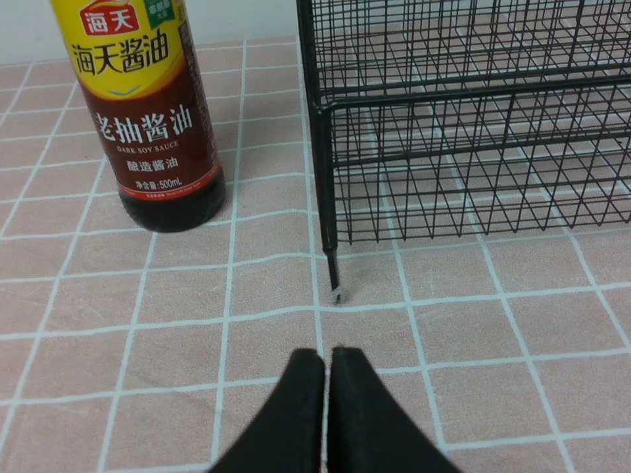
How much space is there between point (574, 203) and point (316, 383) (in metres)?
0.319

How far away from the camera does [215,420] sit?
26.8 cm

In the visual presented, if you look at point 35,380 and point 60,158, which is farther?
point 60,158

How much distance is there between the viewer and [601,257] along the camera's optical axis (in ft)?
1.108

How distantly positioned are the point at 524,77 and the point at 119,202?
33.4 cm

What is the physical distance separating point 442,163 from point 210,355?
0.214m

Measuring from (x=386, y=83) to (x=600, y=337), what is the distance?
10.51 inches

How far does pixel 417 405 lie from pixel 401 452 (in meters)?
0.201

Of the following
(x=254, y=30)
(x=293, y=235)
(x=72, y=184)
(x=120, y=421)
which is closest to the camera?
(x=120, y=421)

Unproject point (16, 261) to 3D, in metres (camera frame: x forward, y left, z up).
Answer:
(0.355, 0.178, -0.015)

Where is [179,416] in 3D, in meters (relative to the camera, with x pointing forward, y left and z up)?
(0.270, 0.062, -0.082)

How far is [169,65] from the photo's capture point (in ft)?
0.994

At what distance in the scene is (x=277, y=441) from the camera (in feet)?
0.264

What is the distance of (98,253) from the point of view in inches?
14.07

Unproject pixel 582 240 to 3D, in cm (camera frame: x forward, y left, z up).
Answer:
(35.0, -15.7, -0.3)

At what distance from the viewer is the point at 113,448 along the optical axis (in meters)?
0.259

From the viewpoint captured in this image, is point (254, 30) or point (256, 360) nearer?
point (256, 360)

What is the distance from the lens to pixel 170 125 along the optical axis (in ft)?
1.053

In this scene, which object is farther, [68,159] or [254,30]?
[254,30]

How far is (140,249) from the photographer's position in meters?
0.358

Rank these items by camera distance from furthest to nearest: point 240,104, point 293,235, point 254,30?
point 254,30, point 240,104, point 293,235

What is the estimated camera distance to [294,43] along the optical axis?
0.577 metres

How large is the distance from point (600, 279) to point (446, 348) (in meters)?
0.101
